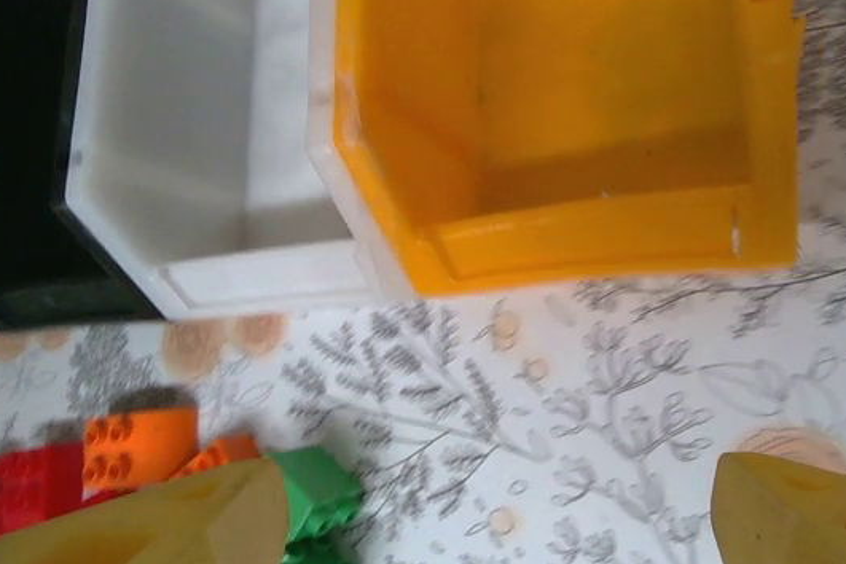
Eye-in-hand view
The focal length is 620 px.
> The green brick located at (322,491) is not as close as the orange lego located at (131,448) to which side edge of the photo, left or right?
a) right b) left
b
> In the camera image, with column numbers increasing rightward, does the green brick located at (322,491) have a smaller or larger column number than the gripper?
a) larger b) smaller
b
